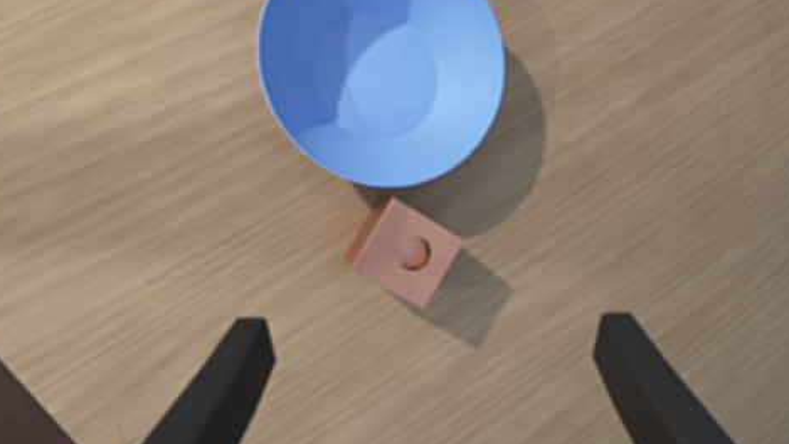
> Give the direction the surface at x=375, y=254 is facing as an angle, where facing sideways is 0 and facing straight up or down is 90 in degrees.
90
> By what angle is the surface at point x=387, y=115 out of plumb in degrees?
90
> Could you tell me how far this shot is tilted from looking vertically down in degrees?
12
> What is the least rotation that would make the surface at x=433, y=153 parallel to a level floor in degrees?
54
